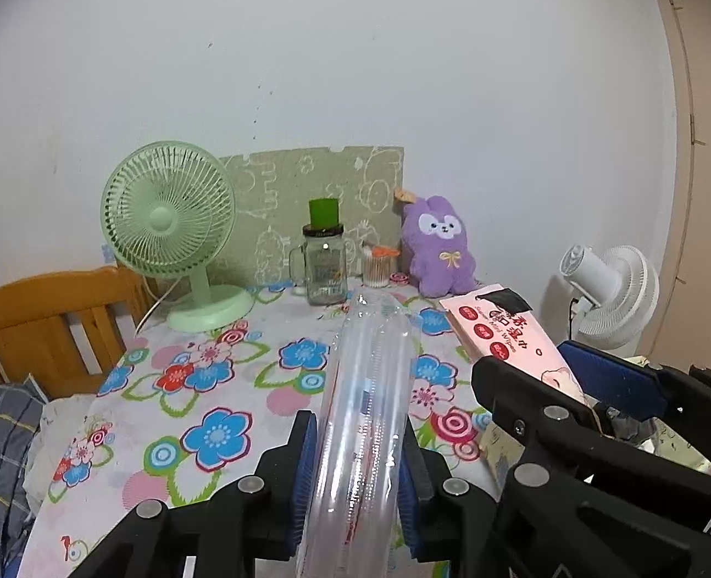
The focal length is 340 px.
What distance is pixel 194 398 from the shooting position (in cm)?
38.0

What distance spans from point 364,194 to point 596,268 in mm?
574

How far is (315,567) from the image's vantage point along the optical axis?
0.067 m

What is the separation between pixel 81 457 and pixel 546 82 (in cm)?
115.7

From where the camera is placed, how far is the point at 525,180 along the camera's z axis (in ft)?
2.428

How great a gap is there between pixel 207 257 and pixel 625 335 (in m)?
0.898

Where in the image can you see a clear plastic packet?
(365, 423)

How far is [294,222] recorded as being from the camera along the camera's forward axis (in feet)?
2.278

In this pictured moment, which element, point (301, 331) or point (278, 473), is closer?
point (278, 473)

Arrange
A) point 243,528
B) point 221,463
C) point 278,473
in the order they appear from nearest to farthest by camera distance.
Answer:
point 243,528, point 278,473, point 221,463

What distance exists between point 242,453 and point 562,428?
32.0 cm

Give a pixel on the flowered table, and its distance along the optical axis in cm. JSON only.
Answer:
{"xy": [214, 390], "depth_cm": 39.6}

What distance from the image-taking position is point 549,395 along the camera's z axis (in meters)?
0.082

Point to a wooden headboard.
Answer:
(44,324)

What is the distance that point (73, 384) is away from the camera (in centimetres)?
67.4

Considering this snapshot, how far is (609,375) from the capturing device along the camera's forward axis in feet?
0.331

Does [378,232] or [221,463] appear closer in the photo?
[221,463]

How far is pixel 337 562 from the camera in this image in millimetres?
69

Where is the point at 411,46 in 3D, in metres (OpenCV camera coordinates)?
(0.120, -0.528, 0.583)

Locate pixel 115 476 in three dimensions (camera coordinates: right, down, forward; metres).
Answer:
(-0.260, 0.190, 0.252)

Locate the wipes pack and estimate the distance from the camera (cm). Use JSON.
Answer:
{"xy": [505, 335], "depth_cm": 12.7}
